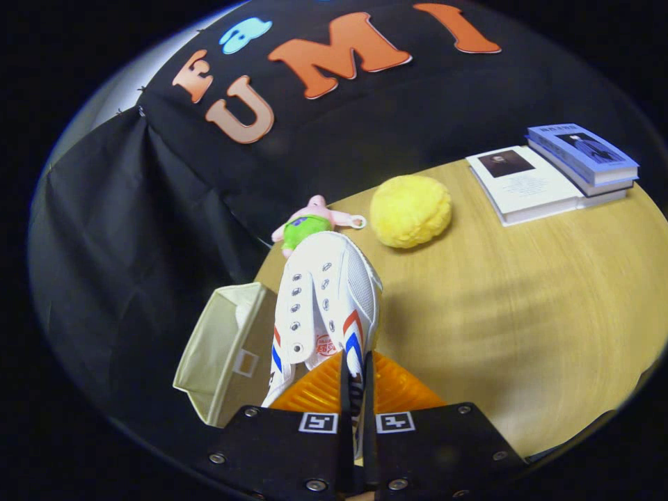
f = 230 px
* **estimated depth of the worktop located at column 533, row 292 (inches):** 8.5
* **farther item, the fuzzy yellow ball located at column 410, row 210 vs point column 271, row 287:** point column 271, row 287
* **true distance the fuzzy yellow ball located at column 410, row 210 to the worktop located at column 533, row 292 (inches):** 9.7
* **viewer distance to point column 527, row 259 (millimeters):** 253
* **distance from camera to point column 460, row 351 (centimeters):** 23.4
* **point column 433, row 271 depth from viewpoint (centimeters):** 35.5
